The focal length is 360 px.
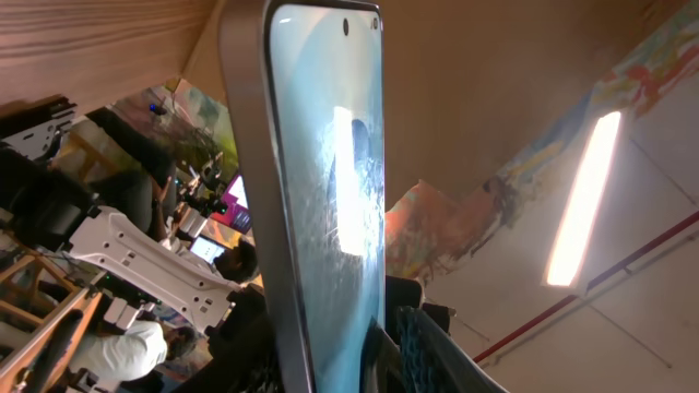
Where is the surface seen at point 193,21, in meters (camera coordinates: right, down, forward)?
(-0.329, -0.372, 0.740)

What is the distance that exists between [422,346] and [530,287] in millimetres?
3081

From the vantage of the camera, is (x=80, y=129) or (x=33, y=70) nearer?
(x=33, y=70)

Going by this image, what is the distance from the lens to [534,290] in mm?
2720

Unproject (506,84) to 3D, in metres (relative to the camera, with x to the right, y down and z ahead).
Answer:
(0.347, -0.252, 0.783)

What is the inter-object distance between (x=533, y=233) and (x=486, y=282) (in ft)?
1.927

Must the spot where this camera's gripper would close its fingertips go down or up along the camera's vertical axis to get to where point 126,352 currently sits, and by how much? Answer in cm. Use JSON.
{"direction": "down", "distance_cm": 71.0}

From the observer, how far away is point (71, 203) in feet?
1.325

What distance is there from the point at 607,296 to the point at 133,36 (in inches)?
111.46

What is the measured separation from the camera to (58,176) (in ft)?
1.415

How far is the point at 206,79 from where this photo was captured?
2.869 ft

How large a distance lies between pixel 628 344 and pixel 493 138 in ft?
7.721

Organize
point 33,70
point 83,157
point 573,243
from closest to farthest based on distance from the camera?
1. point 33,70
2. point 83,157
3. point 573,243

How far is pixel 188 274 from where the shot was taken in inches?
16.87

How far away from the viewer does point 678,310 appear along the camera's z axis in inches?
83.66

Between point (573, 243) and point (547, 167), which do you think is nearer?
point (573, 243)

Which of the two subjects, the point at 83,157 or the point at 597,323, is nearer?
the point at 83,157

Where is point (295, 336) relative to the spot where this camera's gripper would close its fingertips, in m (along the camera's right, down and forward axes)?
(-0.009, -0.007, -0.028)

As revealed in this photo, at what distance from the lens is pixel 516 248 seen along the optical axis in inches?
110.09

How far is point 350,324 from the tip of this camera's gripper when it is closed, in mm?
1

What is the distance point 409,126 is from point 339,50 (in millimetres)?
798

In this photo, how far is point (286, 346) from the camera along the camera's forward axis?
2.69 inches

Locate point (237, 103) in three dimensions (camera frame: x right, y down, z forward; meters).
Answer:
(-0.017, -0.014, 0.052)

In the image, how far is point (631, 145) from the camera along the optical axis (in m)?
2.074

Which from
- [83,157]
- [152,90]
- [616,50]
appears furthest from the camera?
[152,90]

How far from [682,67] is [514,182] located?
1133 mm

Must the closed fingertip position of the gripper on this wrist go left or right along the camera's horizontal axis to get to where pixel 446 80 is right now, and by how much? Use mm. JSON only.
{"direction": "right", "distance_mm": 217}
